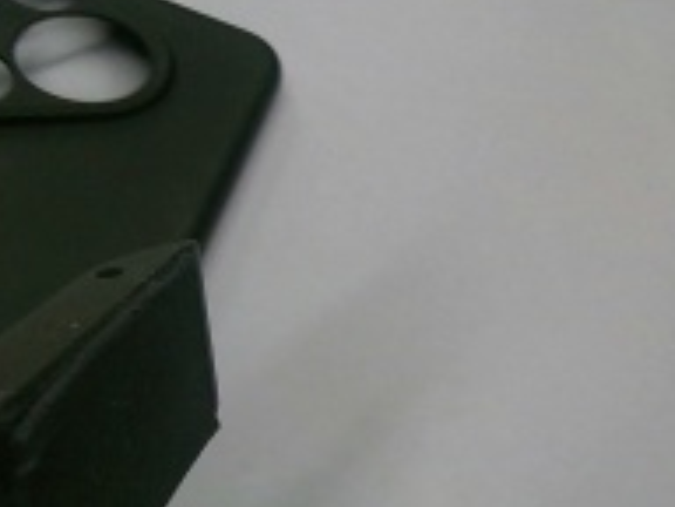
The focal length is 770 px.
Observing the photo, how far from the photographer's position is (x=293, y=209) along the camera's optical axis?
0.20 metres

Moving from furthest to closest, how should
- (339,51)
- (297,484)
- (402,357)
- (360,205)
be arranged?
(339,51) > (360,205) > (402,357) > (297,484)

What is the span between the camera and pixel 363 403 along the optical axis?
0.17m

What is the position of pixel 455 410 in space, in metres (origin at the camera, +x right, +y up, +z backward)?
(0.028, -0.037, -0.178)

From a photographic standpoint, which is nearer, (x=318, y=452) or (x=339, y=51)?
(x=318, y=452)

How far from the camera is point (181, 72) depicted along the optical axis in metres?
0.20

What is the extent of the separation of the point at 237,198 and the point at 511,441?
90 millimetres

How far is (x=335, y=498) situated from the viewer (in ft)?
0.53

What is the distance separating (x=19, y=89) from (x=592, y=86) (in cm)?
17.5

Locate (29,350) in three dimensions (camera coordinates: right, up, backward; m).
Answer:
(-0.027, -0.009, -0.074)

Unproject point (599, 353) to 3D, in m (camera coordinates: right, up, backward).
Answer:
(0.070, -0.027, -0.195)

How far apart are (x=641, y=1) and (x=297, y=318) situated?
0.689 ft

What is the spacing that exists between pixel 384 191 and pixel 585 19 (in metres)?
0.13

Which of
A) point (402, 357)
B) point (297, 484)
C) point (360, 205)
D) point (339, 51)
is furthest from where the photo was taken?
point (339, 51)

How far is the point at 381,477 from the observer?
0.545ft

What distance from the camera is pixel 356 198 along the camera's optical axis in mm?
207

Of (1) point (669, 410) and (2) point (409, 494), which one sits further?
(1) point (669, 410)

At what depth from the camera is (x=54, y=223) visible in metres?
0.17

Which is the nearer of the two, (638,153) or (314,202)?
(314,202)

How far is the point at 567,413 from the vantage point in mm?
184

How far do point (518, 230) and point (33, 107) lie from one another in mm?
123

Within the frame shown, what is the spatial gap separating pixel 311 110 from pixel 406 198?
0.123ft

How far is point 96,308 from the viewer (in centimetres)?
8.1
